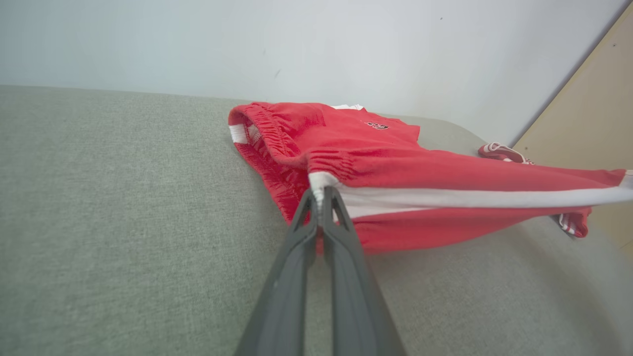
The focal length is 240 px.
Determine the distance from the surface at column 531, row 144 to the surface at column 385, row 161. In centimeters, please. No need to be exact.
134 centimeters
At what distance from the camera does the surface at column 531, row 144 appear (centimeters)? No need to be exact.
106 centimeters
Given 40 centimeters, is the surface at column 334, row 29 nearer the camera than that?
No
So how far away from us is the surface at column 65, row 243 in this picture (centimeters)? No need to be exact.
13 centimeters
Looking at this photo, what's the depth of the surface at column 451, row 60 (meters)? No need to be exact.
0.67 meters
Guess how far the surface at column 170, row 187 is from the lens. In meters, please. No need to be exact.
0.18 meters
